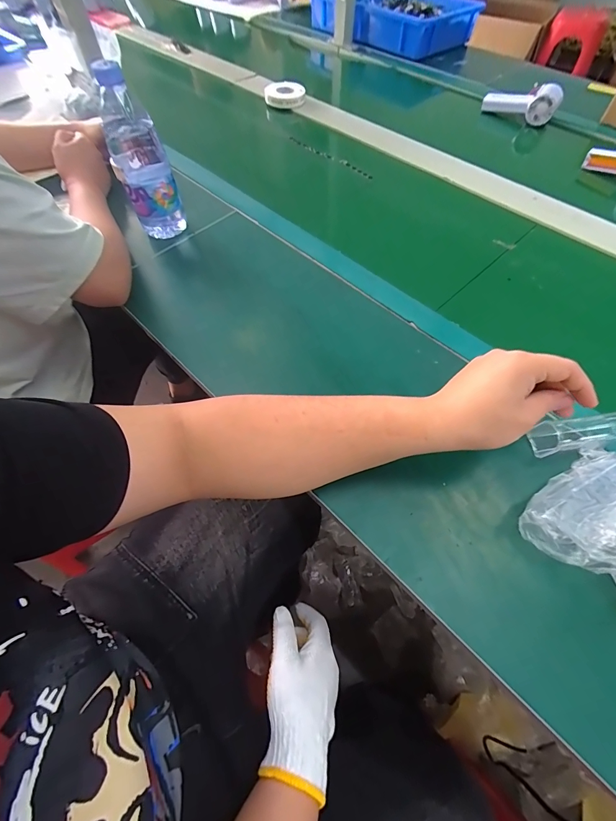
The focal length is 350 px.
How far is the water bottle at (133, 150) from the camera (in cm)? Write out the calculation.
Endpoints: (101, 60), (167, 240)
Physical span ≈ 26.5 cm
Span in pixels = √((167 - 101)² + (240 - 60)²) = 192 px
Depth = focal length · physical span / span in pixels = 350 · 26.5 / 192 = 48.3 cm
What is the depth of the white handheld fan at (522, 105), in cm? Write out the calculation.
Endpoints: (481, 111), (563, 98)
Physical span ≈ 18.0 cm
Span in pixels = √((563 - 481)² + (111 - 98)²) = 83 px
Depth = focal length · physical span / span in pixels = 350 · 18.0 / 83 = 75.9 cm
